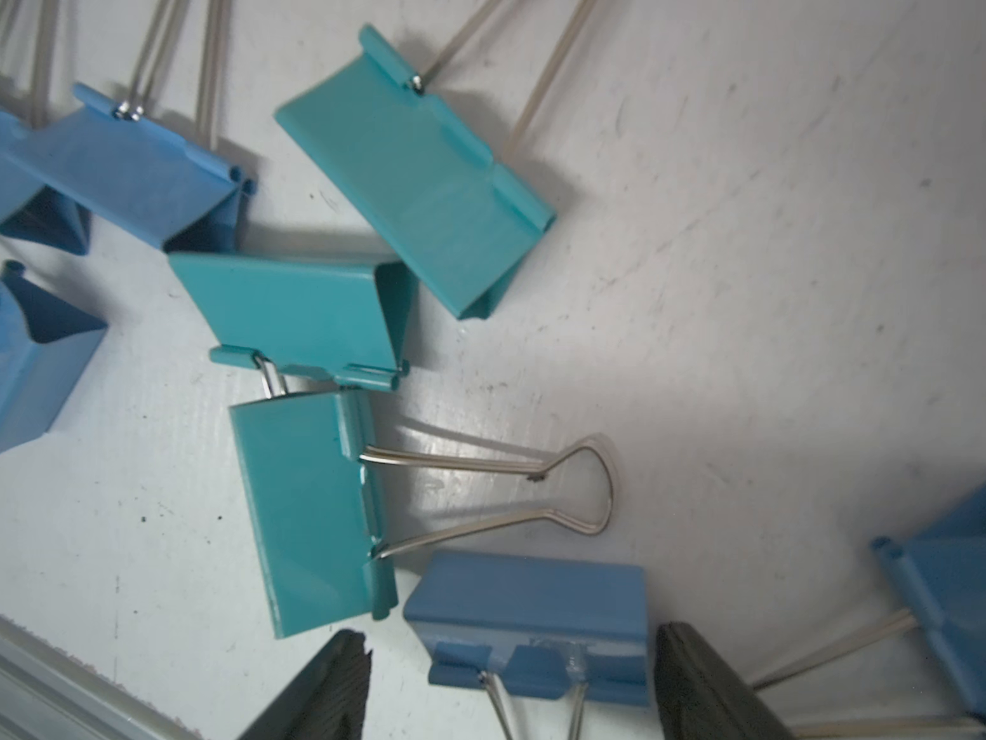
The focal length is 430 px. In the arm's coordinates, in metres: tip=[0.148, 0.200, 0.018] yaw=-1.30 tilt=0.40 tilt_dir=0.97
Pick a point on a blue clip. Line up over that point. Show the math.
Blue clip: pixel (531, 603)
Going straight down, the gripper lands at: (494, 640)
Error right in the picture: about 0.008 m
Error up in the picture: about 0.014 m
Picture right, in the arm's axes = (cos(yaw), sin(yaw)) = (cos(-1.30), sin(-1.30)) = (0.267, -0.964)
Picture up, in the arm's axes = (-sin(yaw), cos(yaw)) = (0.964, 0.267)
Move = error right * picture right + error up * picture up = 0.008 * (0.267, -0.964) + 0.014 * (0.964, 0.267) = (0.016, -0.004) m
New position = tip + move = (0.148, 0.200) + (0.016, -0.004) = (0.164, 0.196) m
Distance to move = sqrt(0.016^2 + (-0.004)^2) = 0.016 m
Lined up before moving (within 0.02 m)? 0.016 < 0.02, so yes
